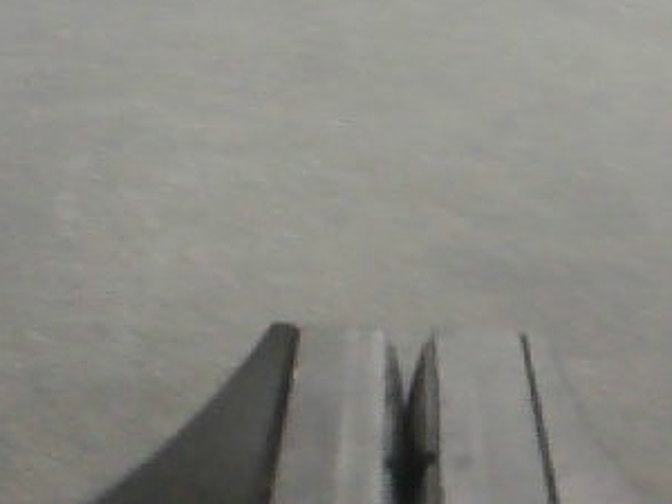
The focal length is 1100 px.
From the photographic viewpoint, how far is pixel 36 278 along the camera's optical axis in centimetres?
35.4

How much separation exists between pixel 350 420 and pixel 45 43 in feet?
1.553

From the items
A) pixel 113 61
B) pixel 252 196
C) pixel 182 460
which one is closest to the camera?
pixel 182 460

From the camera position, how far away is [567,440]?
0.327 feet

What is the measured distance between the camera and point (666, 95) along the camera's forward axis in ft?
1.809

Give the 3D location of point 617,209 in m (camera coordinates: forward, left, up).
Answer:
(0.438, -0.112, 0.017)

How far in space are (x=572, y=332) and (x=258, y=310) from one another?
10.1 cm

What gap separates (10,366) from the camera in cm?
31.1

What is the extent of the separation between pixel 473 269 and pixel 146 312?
0.376ft

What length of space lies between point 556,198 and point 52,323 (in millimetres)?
208

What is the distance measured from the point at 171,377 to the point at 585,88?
1.044 feet

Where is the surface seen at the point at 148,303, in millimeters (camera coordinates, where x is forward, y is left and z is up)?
(343, 57, -16)

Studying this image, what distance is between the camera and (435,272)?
14.84 inches

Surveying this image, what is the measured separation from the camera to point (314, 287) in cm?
35.9

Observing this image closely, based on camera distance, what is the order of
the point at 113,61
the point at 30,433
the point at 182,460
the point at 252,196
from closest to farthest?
the point at 182,460 → the point at 30,433 → the point at 252,196 → the point at 113,61

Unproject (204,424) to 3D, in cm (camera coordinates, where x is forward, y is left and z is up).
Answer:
(9.8, 1.1, -1.5)

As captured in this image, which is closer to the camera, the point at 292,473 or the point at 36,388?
the point at 292,473

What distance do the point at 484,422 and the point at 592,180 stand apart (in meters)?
0.374

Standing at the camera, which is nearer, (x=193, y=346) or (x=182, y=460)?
(x=182, y=460)

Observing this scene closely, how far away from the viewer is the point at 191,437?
95mm

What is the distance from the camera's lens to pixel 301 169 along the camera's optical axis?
0.440 m

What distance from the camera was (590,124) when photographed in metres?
0.511

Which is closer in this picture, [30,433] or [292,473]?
[292,473]
